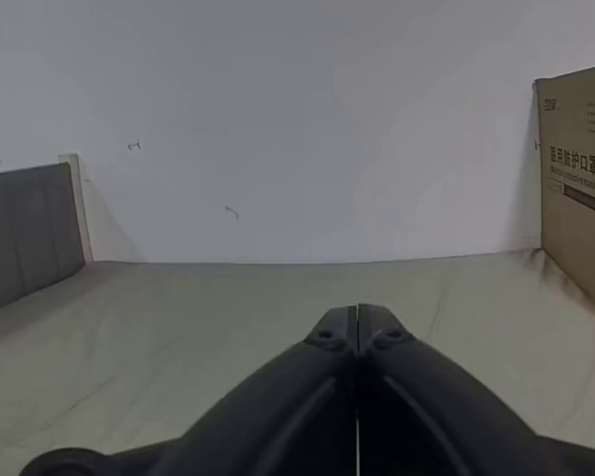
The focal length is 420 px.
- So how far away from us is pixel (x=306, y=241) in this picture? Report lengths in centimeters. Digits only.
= 128.3
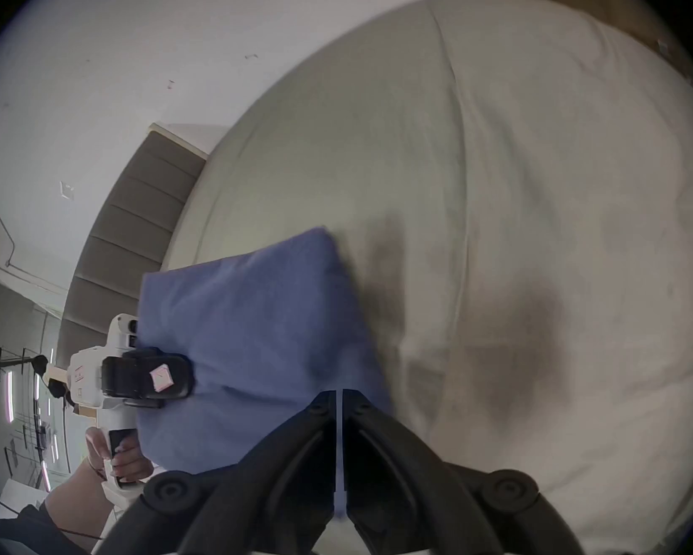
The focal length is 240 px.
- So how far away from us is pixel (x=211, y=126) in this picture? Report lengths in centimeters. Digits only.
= 90.9
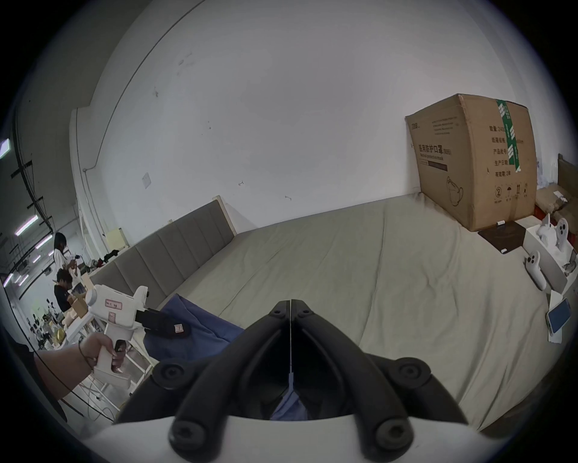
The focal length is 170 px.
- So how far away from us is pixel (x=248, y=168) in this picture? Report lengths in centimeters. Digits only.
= 122.6
